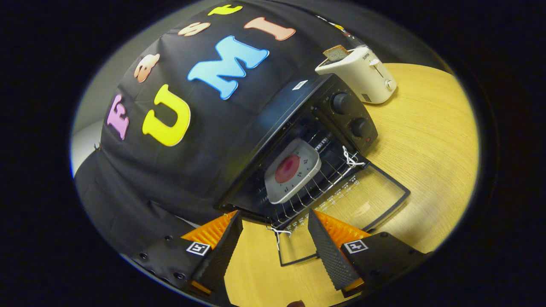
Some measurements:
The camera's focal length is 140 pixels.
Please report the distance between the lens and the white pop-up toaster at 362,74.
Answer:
about 214 millimetres
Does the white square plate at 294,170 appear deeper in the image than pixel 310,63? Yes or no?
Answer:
no
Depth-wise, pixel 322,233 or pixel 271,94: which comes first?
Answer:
pixel 322,233
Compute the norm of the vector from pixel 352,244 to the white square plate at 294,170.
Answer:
about 221 millimetres
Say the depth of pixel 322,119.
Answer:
about 196 millimetres
